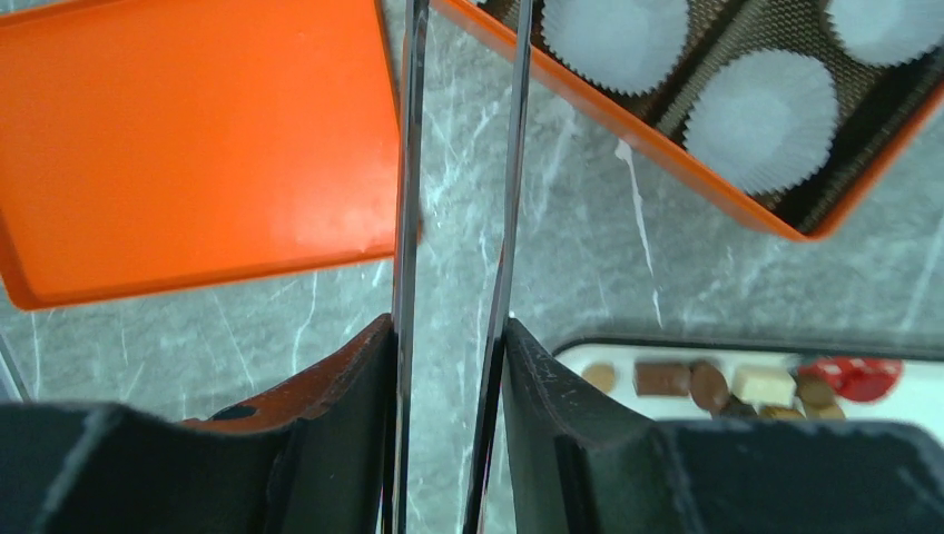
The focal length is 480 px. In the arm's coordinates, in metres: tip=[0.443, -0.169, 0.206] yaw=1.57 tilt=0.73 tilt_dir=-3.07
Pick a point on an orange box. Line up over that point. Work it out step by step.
Orange box: pixel (633, 132)
Spot straight below the gripper: (479, 251)
Offset right in the picture ≈ 0.090 m
Offset up in the picture ≈ 0.077 m
Picture right, in the arm's axes = (cos(yaw), sin(yaw)) = (cos(1.57), sin(1.57)) = (0.001, 1.000)
Picture up, in the arm's axes = (-sin(yaw), cos(yaw)) = (-1.000, 0.001)
Move = offset right · picture right + offset up · picture up = 0.090 · (0.001, 1.000) + 0.077 · (-1.000, 0.001) = (-0.077, 0.090) m
Target = tip + move = (0.443, -0.169) + (-0.077, 0.090) = (0.366, -0.079) m
Length of the move = √((-0.077)² + 0.090²) = 0.118 m
Lined up before moving (within 0.02 m)? 0.118 ≥ 0.02, so no
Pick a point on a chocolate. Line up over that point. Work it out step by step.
Chocolate: pixel (664, 378)
Spot straight below the gripper: (479, 251)
Offset right in the picture ≈ 0.130 m
Offset up in the picture ≈ -0.083 m
Picture right, in the arm's axes = (cos(yaw), sin(yaw)) = (cos(1.57), sin(1.57)) = (0.001, 1.000)
Picture up, in the arm's axes = (-sin(yaw), cos(yaw)) = (-1.000, 0.001)
Move = offset right · picture right + offset up · picture up = 0.130 · (0.001, 1.000) + (-0.083) · (-1.000, 0.001) = (0.083, 0.130) m
Target = tip + move = (0.443, -0.169) + (0.083, 0.130) = (0.526, -0.039) m
Length of the move = √(0.083² + 0.130²) = 0.154 m
Lined up before moving (within 0.02 m)? 0.154 ≥ 0.02, so no
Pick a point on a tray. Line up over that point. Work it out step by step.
Tray: pixel (202, 138)
Spot straight below the gripper: (479, 251)
Offset right in the picture ≈ -0.197 m
Offset up in the picture ≈ 0.077 m
Picture right, in the arm's axes = (cos(yaw), sin(yaw)) = (cos(1.57), sin(1.57)) = (0.001, 1.000)
Picture up, in the arm's axes = (-sin(yaw), cos(yaw)) = (-1.000, 0.001)
Move = offset right · picture right + offset up · picture up = -0.197 · (0.001, 1.000) + 0.077 · (-1.000, 0.001) = (-0.077, -0.197) m
Target = tip + move = (0.443, -0.169) + (-0.077, -0.197) = (0.366, -0.366) m
Length of the move = √((-0.077)² + (-0.197)²) = 0.212 m
Lined up before moving (within 0.02 m)? 0.212 ≥ 0.02, so no
